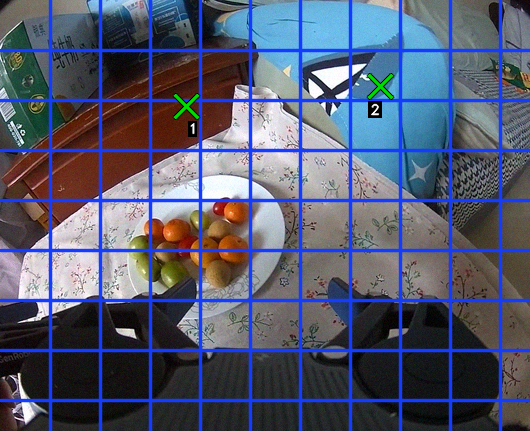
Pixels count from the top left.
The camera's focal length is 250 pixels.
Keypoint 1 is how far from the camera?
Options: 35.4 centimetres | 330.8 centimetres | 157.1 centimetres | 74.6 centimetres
35.4 centimetres
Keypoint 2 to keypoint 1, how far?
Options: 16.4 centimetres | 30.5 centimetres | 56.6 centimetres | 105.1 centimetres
30.5 centimetres
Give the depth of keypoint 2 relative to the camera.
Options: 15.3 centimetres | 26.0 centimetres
15.3 centimetres
